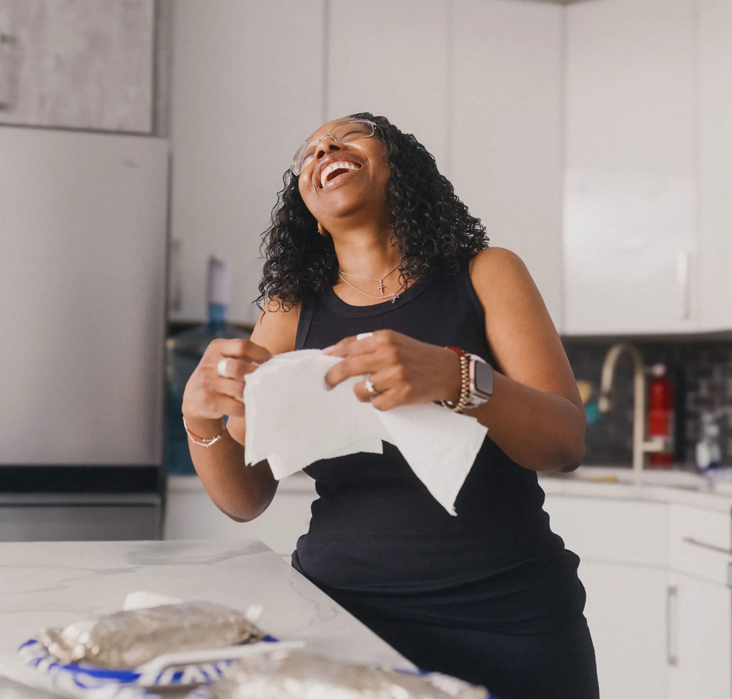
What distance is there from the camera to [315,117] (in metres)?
2.53

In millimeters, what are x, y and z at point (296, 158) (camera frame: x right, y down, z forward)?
(-97, -267, 1116)

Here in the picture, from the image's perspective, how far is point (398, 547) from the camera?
869 millimetres

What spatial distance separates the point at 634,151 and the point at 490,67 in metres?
0.55

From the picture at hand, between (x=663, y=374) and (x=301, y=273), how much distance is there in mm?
1980

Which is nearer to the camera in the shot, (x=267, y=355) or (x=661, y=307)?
(x=267, y=355)

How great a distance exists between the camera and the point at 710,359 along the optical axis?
274cm

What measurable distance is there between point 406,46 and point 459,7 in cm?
23

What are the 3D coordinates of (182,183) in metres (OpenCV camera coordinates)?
(-0.56, -0.51, 2.43)

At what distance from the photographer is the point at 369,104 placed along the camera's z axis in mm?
2582

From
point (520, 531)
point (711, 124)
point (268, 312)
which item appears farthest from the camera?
point (711, 124)

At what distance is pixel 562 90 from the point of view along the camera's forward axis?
105 inches

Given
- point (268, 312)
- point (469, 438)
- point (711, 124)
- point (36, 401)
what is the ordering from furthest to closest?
1. point (711, 124)
2. point (36, 401)
3. point (268, 312)
4. point (469, 438)

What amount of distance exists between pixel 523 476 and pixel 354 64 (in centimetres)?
194

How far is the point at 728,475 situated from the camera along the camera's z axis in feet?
7.72

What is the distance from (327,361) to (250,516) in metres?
0.45

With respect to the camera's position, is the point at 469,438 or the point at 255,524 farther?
the point at 255,524

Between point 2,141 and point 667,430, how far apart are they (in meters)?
2.22

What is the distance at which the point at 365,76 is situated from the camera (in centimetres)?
258

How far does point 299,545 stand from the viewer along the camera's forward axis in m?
0.98

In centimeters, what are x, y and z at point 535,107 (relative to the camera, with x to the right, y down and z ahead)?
(57, -81, 267)

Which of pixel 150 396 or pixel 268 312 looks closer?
pixel 268 312

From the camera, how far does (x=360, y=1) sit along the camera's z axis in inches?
101
